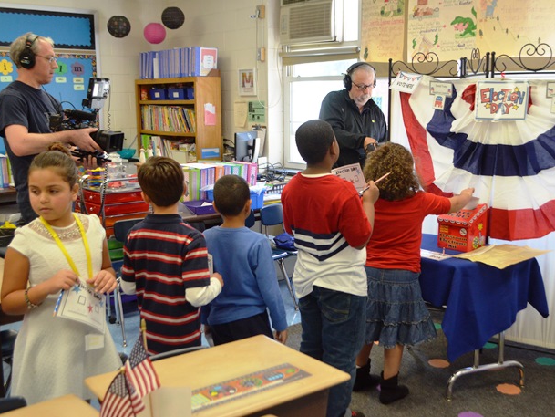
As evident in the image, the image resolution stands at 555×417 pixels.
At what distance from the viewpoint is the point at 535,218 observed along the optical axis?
3.32 metres

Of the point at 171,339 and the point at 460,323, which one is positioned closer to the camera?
the point at 171,339

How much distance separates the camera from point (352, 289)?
2.49 meters

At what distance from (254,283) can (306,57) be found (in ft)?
12.0

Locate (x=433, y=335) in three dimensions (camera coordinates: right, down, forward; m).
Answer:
(0.74, 0.60, 2.94)

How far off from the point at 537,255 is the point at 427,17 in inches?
67.0

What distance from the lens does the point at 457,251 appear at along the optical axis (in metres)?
3.22

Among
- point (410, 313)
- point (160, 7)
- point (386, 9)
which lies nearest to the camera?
point (410, 313)

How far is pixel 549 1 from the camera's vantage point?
3.34m

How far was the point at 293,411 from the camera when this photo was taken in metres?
1.60

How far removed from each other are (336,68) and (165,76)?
1.93 meters

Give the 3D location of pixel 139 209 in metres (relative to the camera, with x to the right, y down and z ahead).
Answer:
(-0.95, 0.01, 4.25)

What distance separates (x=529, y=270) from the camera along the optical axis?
322 centimetres

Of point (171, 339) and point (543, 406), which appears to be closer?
point (171, 339)

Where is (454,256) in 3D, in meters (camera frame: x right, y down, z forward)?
(0.88, 0.24, 3.07)

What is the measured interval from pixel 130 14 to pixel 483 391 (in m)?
5.49

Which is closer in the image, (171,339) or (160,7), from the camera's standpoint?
(171,339)

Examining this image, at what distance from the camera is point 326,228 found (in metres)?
2.45

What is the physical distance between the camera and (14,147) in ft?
8.89

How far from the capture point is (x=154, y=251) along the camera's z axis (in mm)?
2112

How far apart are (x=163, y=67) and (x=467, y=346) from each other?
179 inches

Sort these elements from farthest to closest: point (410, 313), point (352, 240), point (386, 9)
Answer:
point (386, 9)
point (410, 313)
point (352, 240)

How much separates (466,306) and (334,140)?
1116 mm
